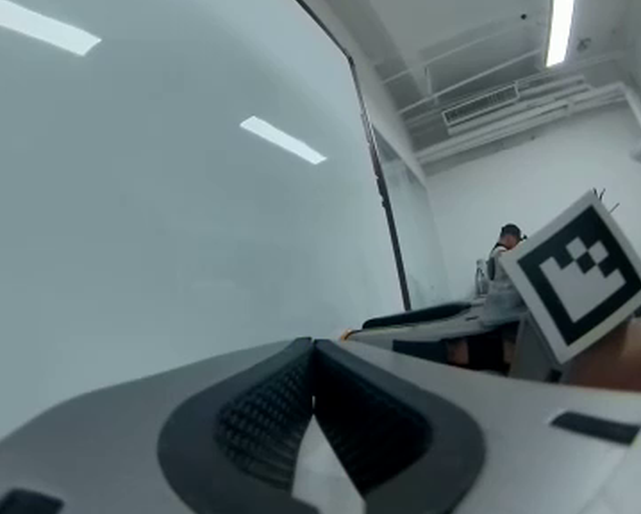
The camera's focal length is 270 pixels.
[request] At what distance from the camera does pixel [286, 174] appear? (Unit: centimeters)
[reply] 22
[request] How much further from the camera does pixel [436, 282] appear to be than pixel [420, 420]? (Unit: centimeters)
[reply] 258
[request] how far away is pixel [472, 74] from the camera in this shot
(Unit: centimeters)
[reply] 251
